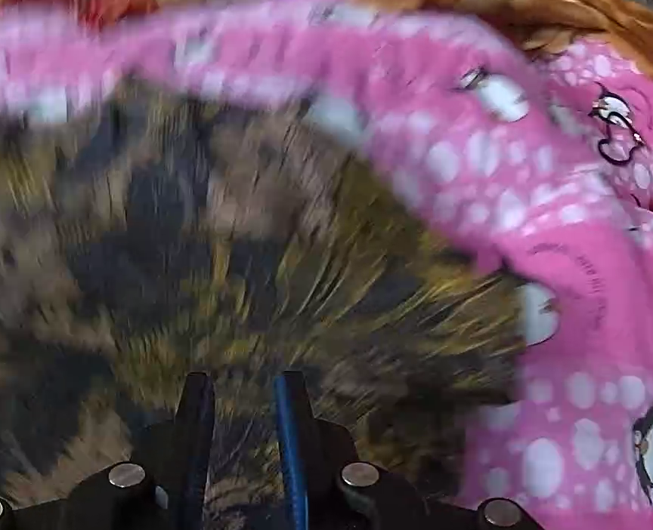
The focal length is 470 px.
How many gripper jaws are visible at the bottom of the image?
Two gripper jaws are visible.
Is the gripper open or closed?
The gripper is open.
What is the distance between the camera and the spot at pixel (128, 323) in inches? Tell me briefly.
Looks like 7.4 inches.
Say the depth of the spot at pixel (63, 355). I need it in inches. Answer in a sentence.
The spot at pixel (63, 355) sits about 7.0 inches away.
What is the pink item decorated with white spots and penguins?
A piece of printed fabric.
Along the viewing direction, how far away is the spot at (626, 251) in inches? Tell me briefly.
8.1 inches from the camera.
